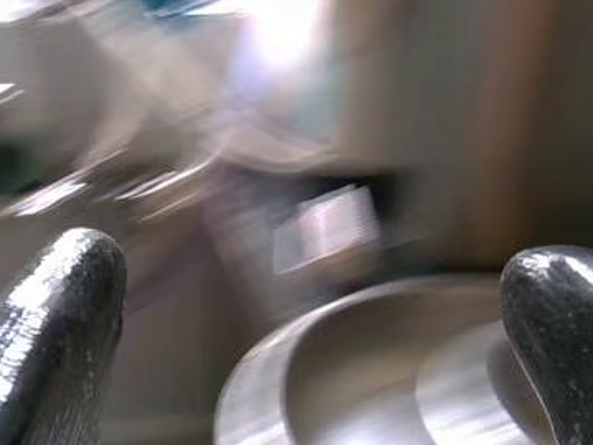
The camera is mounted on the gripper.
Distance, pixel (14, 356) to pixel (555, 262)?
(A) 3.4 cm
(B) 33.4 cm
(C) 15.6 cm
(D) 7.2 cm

D

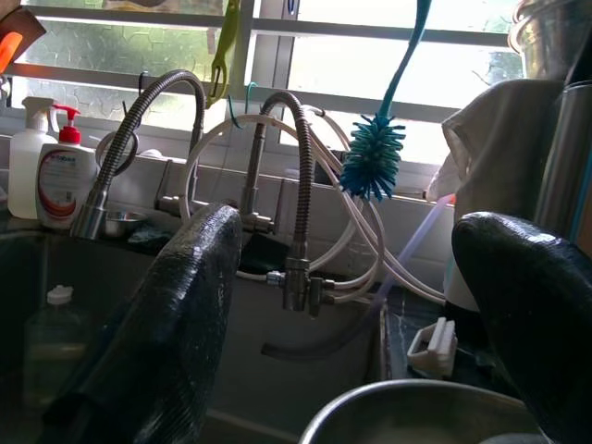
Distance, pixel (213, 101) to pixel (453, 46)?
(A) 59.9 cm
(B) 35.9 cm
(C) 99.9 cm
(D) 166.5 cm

B

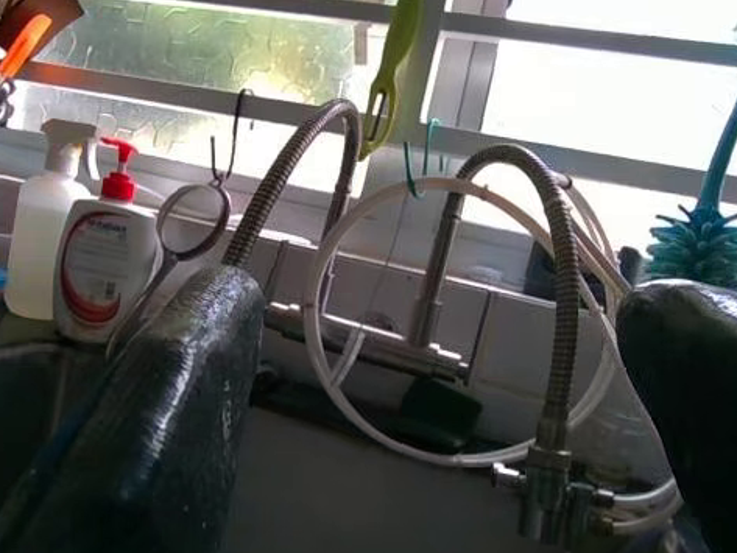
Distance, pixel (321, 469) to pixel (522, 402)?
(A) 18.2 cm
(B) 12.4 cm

A

